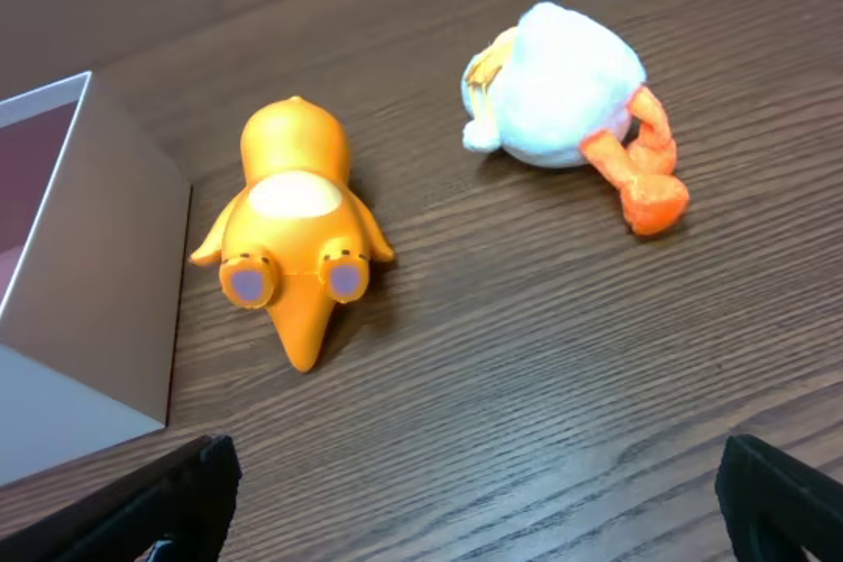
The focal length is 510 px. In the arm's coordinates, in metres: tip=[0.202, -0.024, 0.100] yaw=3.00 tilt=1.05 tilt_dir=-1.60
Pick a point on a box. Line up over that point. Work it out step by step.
Box: pixel (80, 189)
Where the gripper would land: (528, 548)
Gap right in the picture ≈ -0.207 m
Gap up in the picture ≈ 0.151 m
Picture right, in the arm's axes = (cos(yaw), sin(yaw)) = (cos(3.00), sin(3.00)) = (-0.990, 0.141)
Picture up, in the arm's axes = (-sin(yaw), cos(yaw)) = (-0.141, -0.990)
Move = gap right · picture right + gap up · picture up = -0.207 · (-0.990, 0.141) + 0.151 · (-0.141, -0.990) = (0.184, -0.179) m
Goal = tip + move = (0.202, -0.024) + (0.184, -0.179) = (0.386, -0.203) m
Length of the move = √(0.184² + (-0.179)²) = 0.257 m
Lined up to begin with (within 0.02 m)? 0.257 ≥ 0.02, so no
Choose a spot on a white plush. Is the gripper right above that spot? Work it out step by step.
White plush: pixel (570, 78)
Where the gripper would land: (528, 548)
Gap right in the picture ≈ 0.036 m
Gap up in the picture ≈ 0.191 m
Picture right, in the arm's axes = (cos(yaw), sin(yaw)) = (cos(3.00), sin(3.00)) = (-0.990, 0.141)
Picture up, in the arm's axes = (-sin(yaw), cos(yaw)) = (-0.141, -0.990)
Move = gap right · picture right + gap up · picture up = 0.036 · (-0.990, 0.141) + 0.191 · (-0.141, -0.990) = (-0.063, -0.184) m
Goal = tip + move = (0.202, -0.024) + (-0.063, -0.184) = (0.139, -0.208) m
Length of the move = √((-0.063)² + (-0.184)²) = 0.194 m
Lined up (within 0.02 m)? 0.194 ≥ 0.02, so no
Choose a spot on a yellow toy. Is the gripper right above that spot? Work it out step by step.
Yellow toy: pixel (295, 239)
Where the gripper would land: (528, 548)
Gap right in the picture ≈ -0.090 m
Gap up in the picture ≈ 0.113 m
Picture right, in the arm's axes = (cos(yaw), sin(yaw)) = (cos(3.00), sin(3.00)) = (-0.990, 0.141)
Picture up, in the arm's axes = (-sin(yaw), cos(yaw)) = (-0.141, -0.990)
Move = gap right · picture right + gap up · picture up = -0.090 · (-0.990, 0.141) + 0.113 · (-0.141, -0.990) = (0.073, -0.125) m
Goal = tip + move = (0.202, -0.024) + (0.073, -0.125) = (0.275, -0.149) m
Length of the move = √(0.073² + (-0.125)²) = 0.145 m
Lined up (within 0.02 m)? 0.145 ≥ 0.02, so no
